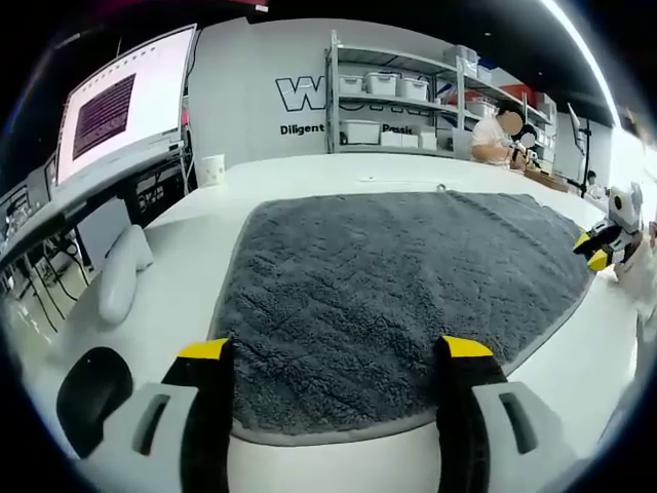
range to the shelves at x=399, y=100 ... 1764 mm
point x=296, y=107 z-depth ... 2197 mm
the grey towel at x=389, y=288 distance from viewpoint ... 160 mm
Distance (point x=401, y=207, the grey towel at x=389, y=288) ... 181 mm
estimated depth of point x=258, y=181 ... 520 mm
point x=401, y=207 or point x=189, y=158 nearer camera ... Point x=401, y=207
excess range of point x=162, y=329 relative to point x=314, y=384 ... 26 mm
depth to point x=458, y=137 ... 1415 mm
